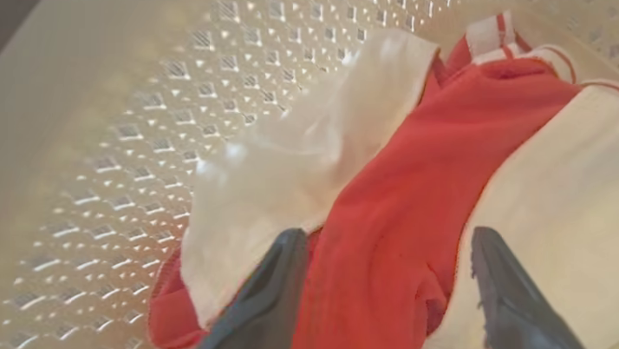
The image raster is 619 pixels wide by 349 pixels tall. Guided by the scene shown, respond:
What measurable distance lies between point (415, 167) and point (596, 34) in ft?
0.339

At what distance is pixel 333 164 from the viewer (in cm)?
16.3

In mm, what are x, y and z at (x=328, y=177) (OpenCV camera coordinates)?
(7, 1, 162)

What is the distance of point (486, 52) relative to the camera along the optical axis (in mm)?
180

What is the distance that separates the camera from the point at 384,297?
0.456 feet

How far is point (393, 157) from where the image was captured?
141mm

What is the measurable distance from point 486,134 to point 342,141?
54 millimetres

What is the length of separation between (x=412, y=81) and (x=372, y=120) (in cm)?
2.3

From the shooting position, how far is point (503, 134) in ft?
0.446

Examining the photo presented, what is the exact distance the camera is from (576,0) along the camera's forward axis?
0.154m

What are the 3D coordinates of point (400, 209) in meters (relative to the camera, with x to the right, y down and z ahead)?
(0.030, 0.012, 0.140)

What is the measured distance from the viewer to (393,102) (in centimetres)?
16.7

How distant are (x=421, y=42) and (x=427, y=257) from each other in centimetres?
8.6

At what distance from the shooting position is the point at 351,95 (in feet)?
0.547

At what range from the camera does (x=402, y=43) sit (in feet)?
0.549

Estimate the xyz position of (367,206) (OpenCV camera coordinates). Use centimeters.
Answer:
(1.9, 1.0, 14.0)
